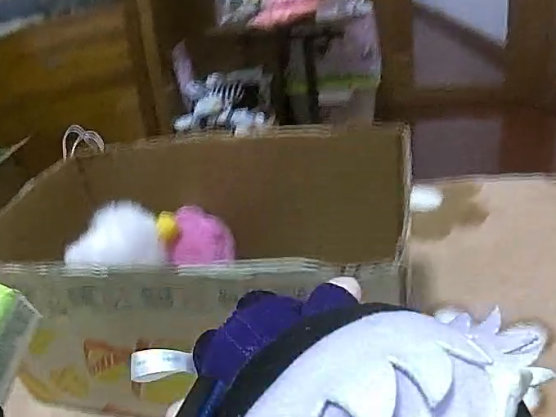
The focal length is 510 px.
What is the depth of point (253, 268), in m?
0.189
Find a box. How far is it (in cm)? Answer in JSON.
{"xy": [312, 202], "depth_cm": 32.9}
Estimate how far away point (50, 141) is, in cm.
133.9
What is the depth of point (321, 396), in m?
0.091
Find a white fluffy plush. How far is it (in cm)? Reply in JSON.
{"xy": [121, 235], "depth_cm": 24.3}
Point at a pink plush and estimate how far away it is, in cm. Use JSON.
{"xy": [203, 239], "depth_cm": 29.0}
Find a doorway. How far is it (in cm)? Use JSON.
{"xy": [458, 17], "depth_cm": 182.6}
